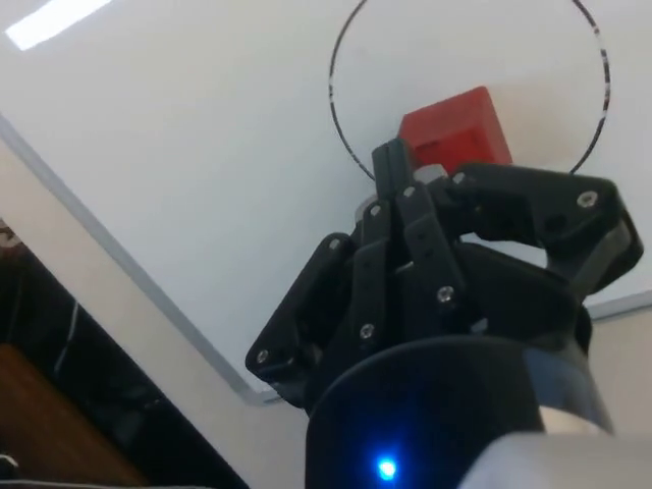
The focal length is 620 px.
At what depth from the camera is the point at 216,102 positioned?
39.7 centimetres

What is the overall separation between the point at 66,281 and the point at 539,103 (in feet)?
1.395

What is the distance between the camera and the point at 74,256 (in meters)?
0.533

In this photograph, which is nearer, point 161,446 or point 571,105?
point 571,105

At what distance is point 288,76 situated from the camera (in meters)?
0.373

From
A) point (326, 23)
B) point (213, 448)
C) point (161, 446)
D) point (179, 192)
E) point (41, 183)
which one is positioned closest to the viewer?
point (326, 23)

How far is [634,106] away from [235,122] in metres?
0.233

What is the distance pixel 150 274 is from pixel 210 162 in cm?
13.3

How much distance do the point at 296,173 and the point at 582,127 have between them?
0.577 ft

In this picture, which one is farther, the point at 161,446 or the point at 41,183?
the point at 161,446

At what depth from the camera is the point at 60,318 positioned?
2.128 feet

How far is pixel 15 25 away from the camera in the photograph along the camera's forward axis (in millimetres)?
402

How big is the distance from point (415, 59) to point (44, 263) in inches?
14.99

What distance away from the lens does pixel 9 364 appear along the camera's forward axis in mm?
743

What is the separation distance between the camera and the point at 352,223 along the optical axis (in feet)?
1.399

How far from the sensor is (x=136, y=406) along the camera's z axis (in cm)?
73.1

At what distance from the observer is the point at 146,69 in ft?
1.297

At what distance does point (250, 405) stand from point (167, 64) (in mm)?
329

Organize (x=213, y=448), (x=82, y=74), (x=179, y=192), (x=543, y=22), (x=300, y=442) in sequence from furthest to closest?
(x=213, y=448) > (x=300, y=442) > (x=179, y=192) > (x=82, y=74) > (x=543, y=22)

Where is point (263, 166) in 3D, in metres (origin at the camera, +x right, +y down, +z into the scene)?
(-0.044, -0.060, 0.417)

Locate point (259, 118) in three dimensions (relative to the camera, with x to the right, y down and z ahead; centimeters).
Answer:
(-4.4, -8.7, 39.6)

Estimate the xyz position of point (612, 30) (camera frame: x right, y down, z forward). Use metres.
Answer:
(0.142, -0.113, 0.312)
